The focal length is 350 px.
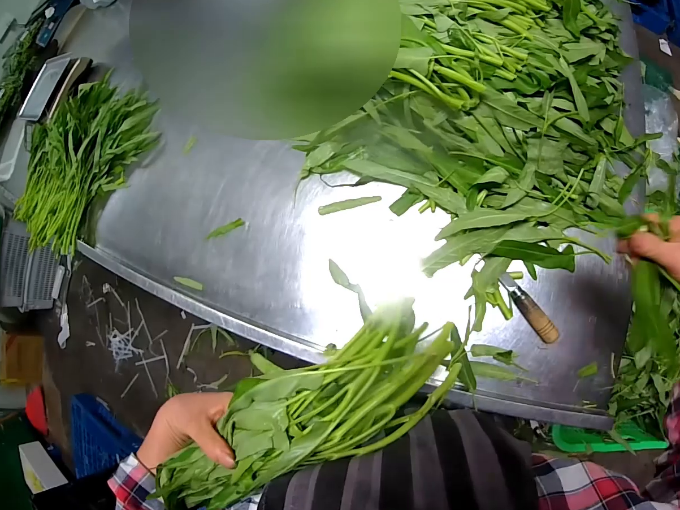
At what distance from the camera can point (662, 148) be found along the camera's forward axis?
0.623 meters

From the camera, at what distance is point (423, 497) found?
17.8cm

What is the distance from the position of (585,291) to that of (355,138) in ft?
1.386

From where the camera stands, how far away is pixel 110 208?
650 mm

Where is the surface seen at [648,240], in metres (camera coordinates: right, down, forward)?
(0.264, -0.013, 0.213)

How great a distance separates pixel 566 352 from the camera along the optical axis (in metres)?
0.405

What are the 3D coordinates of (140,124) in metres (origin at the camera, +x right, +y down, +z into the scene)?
(-0.445, -0.272, 0.627)

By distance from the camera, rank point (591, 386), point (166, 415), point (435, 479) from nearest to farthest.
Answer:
point (435, 479) → point (166, 415) → point (591, 386)

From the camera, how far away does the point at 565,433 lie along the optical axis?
555 millimetres

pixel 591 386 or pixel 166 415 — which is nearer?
pixel 166 415

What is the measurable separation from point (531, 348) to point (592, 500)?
0.980 feet

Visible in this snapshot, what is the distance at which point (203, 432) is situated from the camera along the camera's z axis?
0.858 feet

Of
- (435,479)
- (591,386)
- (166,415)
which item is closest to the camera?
(435,479)

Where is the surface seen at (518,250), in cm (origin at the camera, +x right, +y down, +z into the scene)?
(24.4, -0.6, 43.5)

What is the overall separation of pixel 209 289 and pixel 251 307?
0.089 m

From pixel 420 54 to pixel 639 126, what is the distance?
0.427 m

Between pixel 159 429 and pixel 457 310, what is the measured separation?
1.330 ft

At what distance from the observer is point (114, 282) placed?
5.123 feet

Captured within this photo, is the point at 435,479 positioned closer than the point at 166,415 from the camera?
Yes

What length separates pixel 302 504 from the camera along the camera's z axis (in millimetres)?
185

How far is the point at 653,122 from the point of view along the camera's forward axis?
64.4cm

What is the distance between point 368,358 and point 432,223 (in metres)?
0.284
